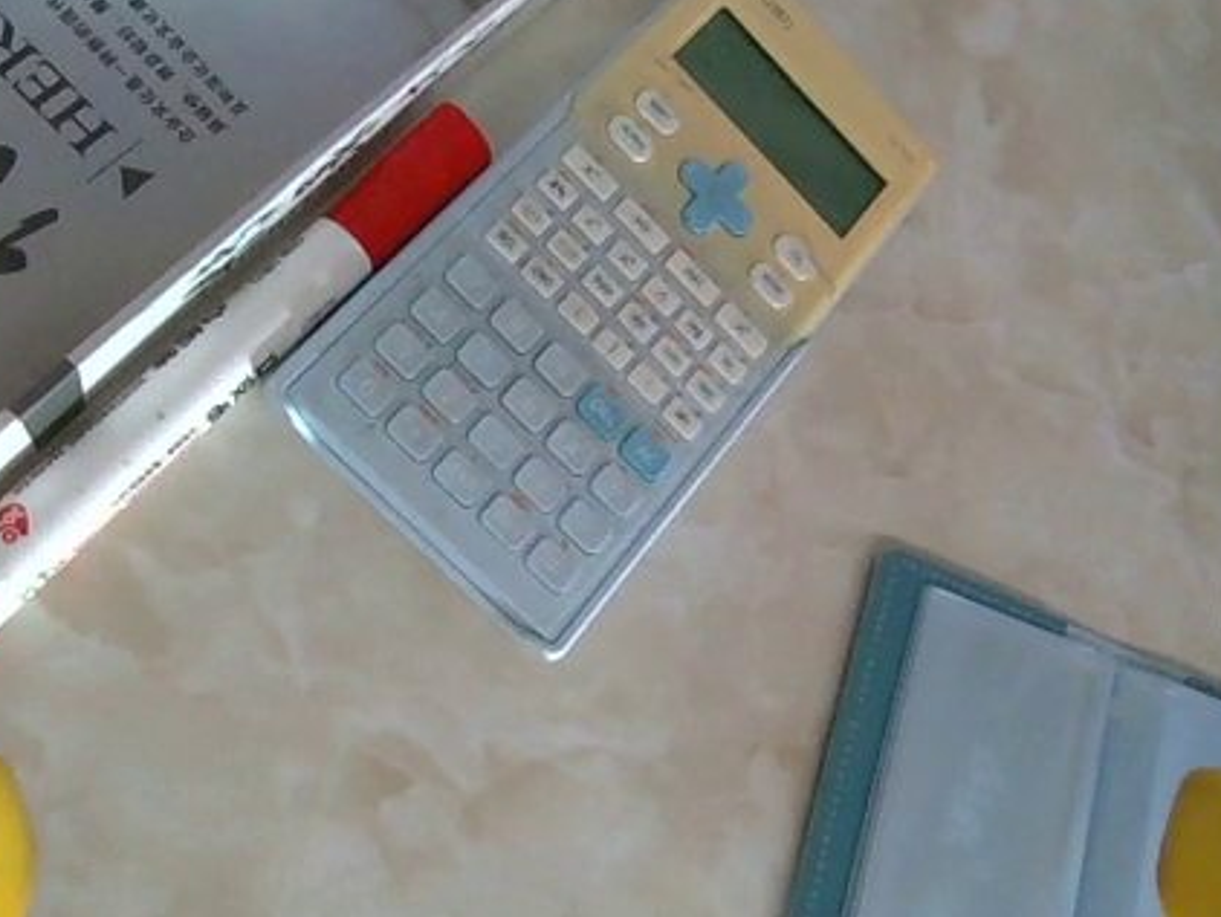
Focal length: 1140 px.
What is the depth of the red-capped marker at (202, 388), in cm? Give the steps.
Actual size ≈ 1.5 cm
Opposite edges: (169, 353), (225, 412)
Apparent size = √((225 − 169)² + (412 − 353)²) = 81 px
Depth = focal length × actual size ÷ apparent size = 1140 × 1.5 ÷ 81 = 21.1 cm
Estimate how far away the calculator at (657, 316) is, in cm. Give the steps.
Actual size ≈ 7.9 cm
Opposite edges: (497, 166), (757, 410)
Apparent size = √((757 − 497)² + (410 − 166)²) = 357 px
Depth = focal length × actual size ÷ apparent size = 1140 × 7.9 ÷ 357 = 25.2 cm
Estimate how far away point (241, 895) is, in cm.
21.7
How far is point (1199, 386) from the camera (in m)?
0.333
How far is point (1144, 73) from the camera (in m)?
0.346
